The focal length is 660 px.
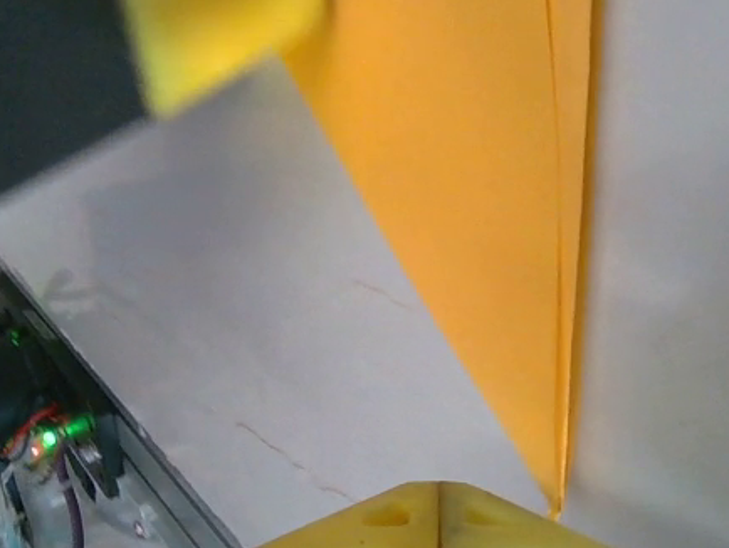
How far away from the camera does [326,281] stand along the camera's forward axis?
0.514ft

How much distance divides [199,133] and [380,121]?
0.08 metres

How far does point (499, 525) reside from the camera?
0.08 m

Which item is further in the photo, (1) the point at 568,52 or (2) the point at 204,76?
(2) the point at 204,76

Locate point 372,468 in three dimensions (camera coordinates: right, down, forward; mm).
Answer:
(2, 48, 165)

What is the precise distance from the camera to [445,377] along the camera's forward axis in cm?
13.2

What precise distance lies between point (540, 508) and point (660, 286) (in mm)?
54

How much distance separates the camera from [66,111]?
0.11 meters

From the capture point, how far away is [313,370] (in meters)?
0.17

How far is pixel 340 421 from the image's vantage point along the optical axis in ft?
0.56

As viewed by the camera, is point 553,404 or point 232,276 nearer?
point 553,404

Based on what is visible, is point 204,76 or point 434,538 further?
point 204,76

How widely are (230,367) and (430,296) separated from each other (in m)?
0.11

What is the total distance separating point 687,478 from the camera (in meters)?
0.09

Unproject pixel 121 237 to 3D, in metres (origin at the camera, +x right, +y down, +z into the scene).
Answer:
(-0.093, -0.014, 0.266)

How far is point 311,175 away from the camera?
0.489 feet

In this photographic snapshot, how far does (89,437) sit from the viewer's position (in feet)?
1.25

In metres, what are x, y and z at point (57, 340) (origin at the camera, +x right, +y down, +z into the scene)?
(-0.182, 0.040, 0.412)

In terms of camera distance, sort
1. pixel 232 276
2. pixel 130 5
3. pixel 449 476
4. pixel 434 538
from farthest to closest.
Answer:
pixel 232 276, pixel 449 476, pixel 130 5, pixel 434 538

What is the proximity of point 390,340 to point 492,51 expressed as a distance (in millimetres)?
67

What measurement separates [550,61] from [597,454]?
63 millimetres

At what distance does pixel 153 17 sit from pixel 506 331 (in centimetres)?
7.7

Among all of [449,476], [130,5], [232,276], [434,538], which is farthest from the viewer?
[232,276]
